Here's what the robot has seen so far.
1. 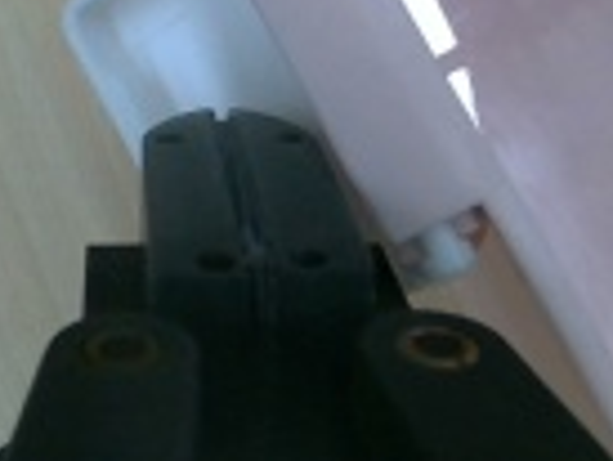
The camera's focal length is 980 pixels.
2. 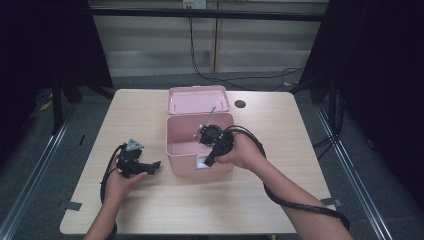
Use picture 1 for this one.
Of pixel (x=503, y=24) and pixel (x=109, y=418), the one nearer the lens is pixel (x=109, y=418).
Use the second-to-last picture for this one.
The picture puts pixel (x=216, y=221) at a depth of 89 mm.
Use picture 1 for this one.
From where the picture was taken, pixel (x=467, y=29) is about 209 mm away.
